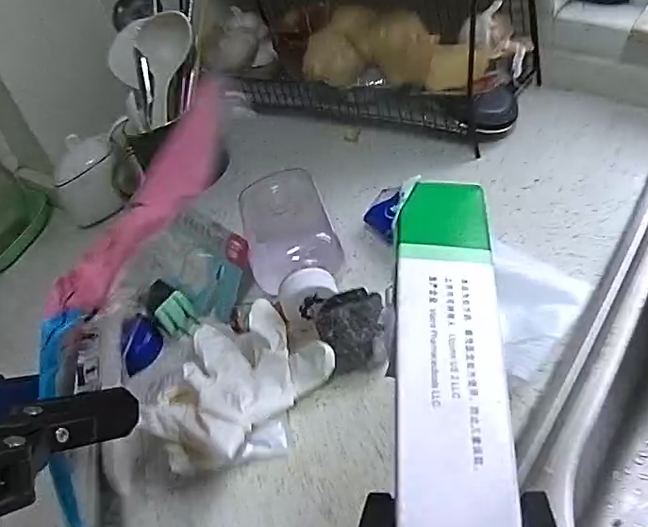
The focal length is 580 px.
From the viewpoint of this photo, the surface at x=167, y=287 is 43.4cm away.
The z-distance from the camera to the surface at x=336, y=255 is 38.7cm.
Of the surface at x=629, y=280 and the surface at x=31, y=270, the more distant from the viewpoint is the surface at x=31, y=270.
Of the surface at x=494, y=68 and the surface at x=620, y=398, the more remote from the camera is the surface at x=494, y=68.
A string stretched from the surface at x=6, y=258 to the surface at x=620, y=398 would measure 63.2cm.
